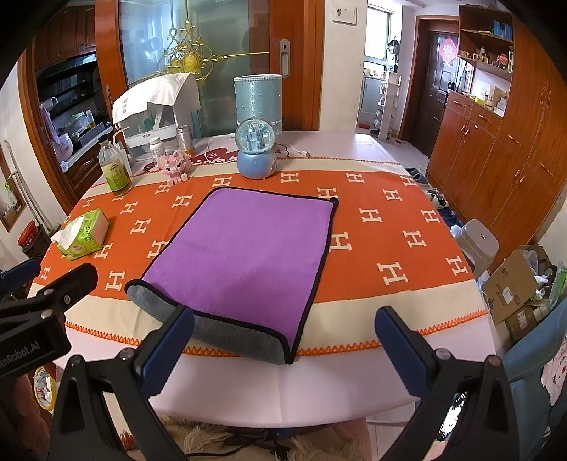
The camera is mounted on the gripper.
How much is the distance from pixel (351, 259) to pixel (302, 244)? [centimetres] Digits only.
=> 9.0
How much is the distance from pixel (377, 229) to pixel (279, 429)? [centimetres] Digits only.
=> 39.3
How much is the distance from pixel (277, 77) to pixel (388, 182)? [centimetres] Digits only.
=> 41.2
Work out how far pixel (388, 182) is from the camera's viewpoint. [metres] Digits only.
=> 0.531
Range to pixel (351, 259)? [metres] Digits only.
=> 0.365
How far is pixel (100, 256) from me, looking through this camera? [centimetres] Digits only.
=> 36.4
